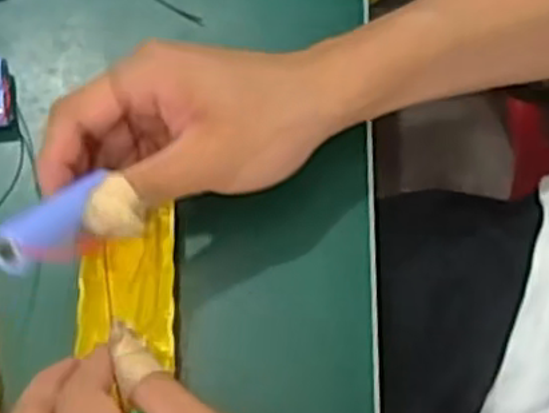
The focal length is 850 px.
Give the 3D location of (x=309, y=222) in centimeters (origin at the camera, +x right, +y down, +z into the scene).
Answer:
(1.7, 0.8, 41.3)

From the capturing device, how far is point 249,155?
0.368 m

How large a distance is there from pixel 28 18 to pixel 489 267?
0.918ft

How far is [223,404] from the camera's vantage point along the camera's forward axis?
0.379 m

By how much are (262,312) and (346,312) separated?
4.0cm

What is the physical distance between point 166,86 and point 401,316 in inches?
6.84

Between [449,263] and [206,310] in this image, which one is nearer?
[206,310]

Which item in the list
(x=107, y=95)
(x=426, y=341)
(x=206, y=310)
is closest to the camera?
(x=107, y=95)

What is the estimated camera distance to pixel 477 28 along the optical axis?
0.396 meters

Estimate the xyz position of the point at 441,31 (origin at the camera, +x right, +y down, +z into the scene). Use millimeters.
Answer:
(78, -81, 392)

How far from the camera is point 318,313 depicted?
40.2 centimetres

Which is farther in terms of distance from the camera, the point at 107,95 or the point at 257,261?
the point at 257,261

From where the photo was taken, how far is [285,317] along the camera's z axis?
400 millimetres

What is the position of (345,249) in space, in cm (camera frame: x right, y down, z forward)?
(3.4, 2.0, 41.1)

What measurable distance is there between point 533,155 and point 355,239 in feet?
2.136

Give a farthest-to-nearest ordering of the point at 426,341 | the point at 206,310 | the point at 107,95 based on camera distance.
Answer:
the point at 426,341 → the point at 206,310 → the point at 107,95

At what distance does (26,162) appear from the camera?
0.419 meters

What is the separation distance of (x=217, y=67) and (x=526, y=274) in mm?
203

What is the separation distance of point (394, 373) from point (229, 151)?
145 millimetres

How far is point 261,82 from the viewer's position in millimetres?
368

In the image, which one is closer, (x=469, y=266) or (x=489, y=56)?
(x=489, y=56)

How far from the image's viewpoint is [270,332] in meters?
0.396

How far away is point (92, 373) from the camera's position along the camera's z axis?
1.055 feet
